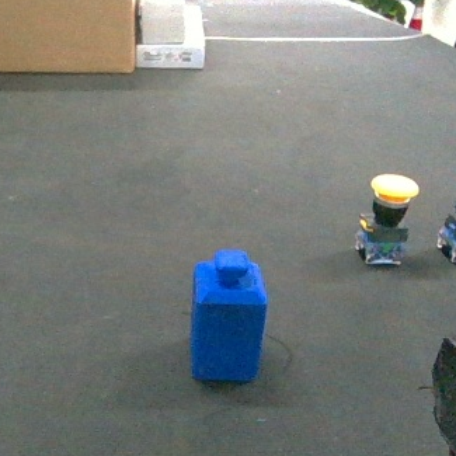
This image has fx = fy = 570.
**Determine how far the end effector tips are from the yellow button at column 394, row 188.
(1) 0.181 m
(2) 0.440 m
(3) 0.282 m
(4) 0.686 m**
(2)

**sideways offset the blue bin at column 229, row 300 vs gripper
(1) 0.045 m left
(2) 0.045 m right**
(2)

**Report the depth value at the blue bin at column 229, row 300.
(1) 0.363 m
(2) 0.244 m**
(1)

